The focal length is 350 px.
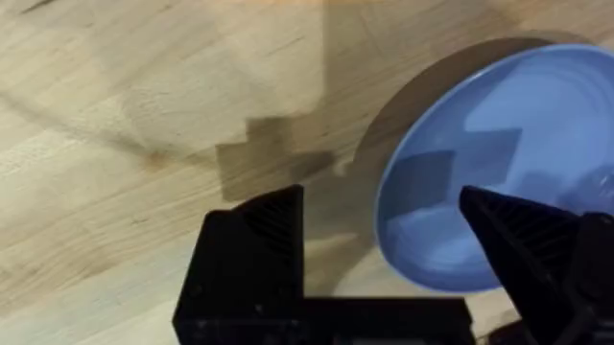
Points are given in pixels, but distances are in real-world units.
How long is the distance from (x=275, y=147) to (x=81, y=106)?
0.102 meters

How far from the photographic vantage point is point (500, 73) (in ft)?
0.614

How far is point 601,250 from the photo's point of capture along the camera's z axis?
14.4 cm

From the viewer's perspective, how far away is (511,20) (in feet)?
0.625

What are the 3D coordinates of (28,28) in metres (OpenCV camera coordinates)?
(-0.126, -0.067, 0.159)

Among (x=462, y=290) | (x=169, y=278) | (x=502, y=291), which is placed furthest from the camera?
(x=502, y=291)

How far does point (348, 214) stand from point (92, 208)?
158 mm

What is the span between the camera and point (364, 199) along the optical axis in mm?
232

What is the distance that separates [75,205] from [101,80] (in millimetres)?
78

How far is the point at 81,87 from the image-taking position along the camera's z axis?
174 mm

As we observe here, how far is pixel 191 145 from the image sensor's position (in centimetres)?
19.6

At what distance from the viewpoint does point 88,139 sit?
0.611ft

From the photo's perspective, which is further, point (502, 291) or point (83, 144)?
point (502, 291)

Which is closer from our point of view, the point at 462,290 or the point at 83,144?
the point at 83,144

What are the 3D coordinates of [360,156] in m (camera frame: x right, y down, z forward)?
(0.035, -0.012, 0.216)

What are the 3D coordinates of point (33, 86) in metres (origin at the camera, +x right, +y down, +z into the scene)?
(-0.132, -0.044, 0.171)

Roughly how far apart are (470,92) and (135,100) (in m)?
0.179

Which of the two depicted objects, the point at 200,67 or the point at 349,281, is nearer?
the point at 200,67

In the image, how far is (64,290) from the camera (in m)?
0.231

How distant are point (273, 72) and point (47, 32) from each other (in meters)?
0.106

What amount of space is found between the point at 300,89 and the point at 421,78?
6.9 cm

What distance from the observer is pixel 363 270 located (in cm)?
26.3

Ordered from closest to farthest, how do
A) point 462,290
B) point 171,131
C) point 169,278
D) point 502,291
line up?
point 171,131, point 169,278, point 462,290, point 502,291
